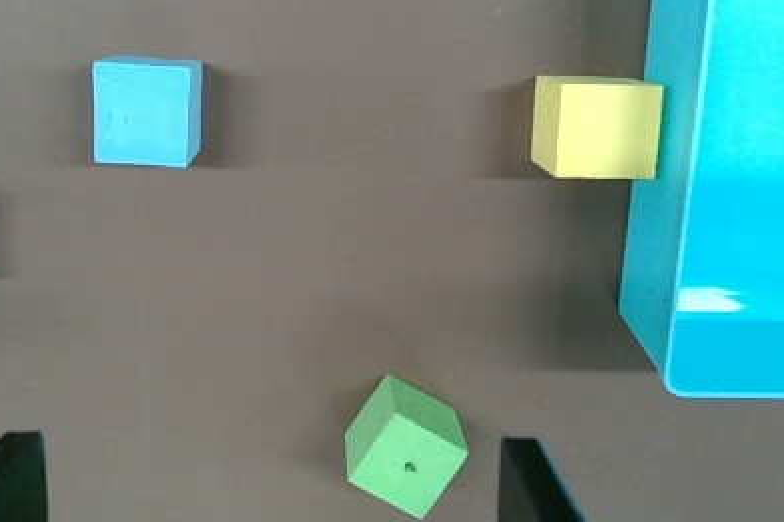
**Setting something down next to the blue block at x=146, y=96 but not between the resting block at x=407, y=445 and the blue block at x=146, y=96, which side of the blue block at x=146, y=96 should it go, right or left?
1. right 2. left**
2

**If the blue block at x=146, y=96 rolls and bumps the resting block at x=407, y=445, does the resting block at x=407, y=445 get pushed left or right as the camera sees it?
1. left 2. right**
2

**If you scatter-plot the objects' pixel coordinates on matplotlib's default y-up axes without inverting them, which of the blue block at x=146, y=96 or the resting block at x=407, y=445 is plotted higher?
1. the resting block 2. the blue block**
1

